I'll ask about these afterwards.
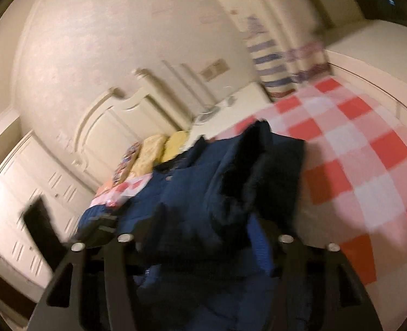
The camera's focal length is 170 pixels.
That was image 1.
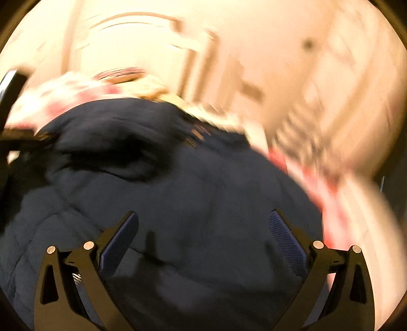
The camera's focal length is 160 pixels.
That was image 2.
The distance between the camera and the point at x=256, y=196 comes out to 205 mm.
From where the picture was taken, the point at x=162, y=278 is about 103 mm away.
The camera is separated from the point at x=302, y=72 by 748 mm.
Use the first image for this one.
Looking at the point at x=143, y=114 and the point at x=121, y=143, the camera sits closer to the point at x=143, y=114.
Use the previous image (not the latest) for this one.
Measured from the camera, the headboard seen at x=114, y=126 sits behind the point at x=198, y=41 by 442 mm.
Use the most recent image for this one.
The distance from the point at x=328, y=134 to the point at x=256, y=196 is 560 mm.
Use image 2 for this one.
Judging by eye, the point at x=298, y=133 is 696 mm from the camera.
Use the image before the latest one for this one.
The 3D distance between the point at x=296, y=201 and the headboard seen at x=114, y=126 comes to 1434 mm.
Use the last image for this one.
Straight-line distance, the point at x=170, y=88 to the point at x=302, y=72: 952 mm.
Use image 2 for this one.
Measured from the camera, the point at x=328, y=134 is 496 mm away.
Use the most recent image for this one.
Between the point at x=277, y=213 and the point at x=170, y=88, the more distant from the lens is the point at x=170, y=88.
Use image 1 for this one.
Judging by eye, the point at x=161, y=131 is 1245 mm from the camera.
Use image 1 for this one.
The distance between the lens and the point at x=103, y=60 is 901 mm.
